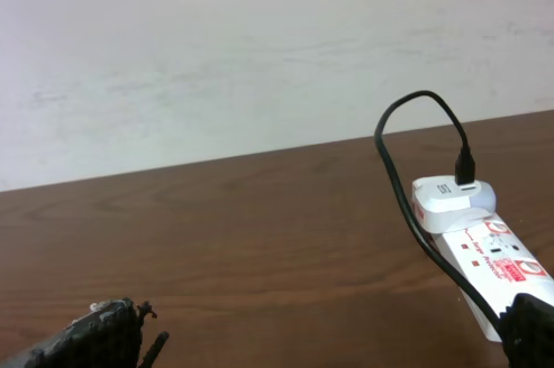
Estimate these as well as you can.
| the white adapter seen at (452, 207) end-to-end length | 74mm |
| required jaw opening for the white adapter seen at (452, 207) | 50mm |
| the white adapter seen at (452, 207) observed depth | 325mm |
